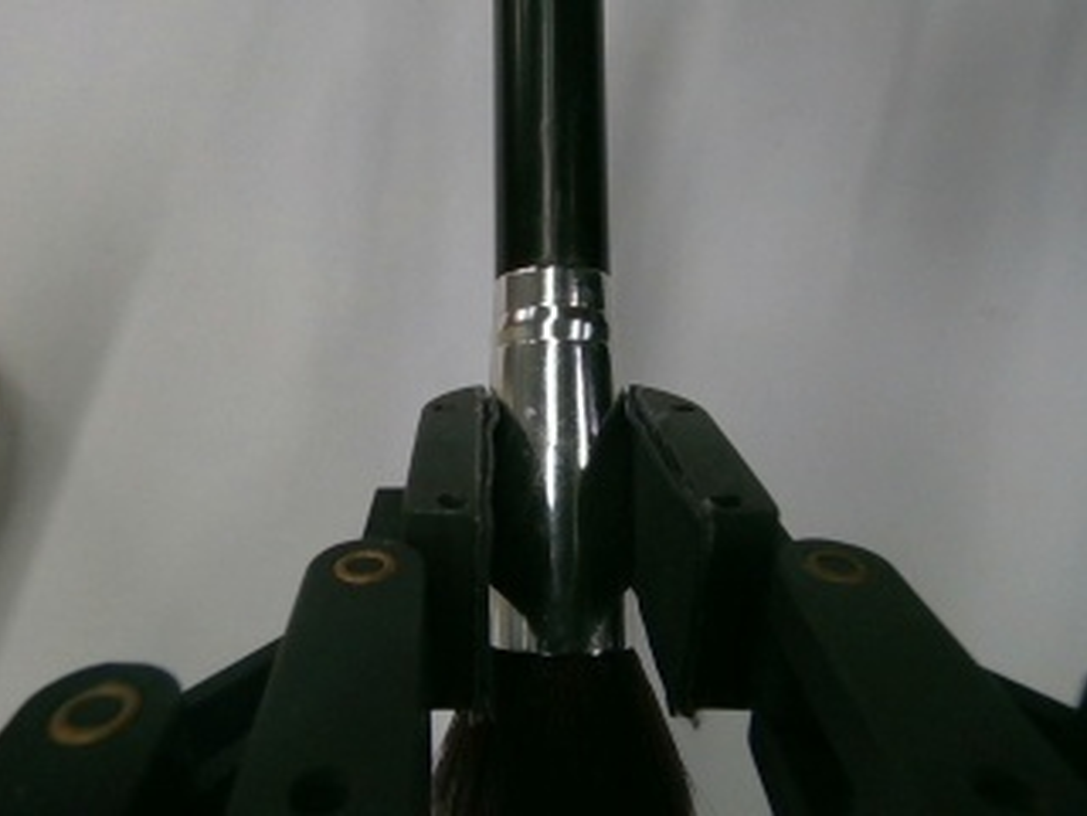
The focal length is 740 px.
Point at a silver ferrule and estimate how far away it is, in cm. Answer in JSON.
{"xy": [555, 610], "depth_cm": 8.2}
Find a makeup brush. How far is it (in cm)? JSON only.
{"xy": [565, 749], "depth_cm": 7.6}
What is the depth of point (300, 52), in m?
0.194
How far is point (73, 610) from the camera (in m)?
0.179
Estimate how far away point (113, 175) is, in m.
0.195
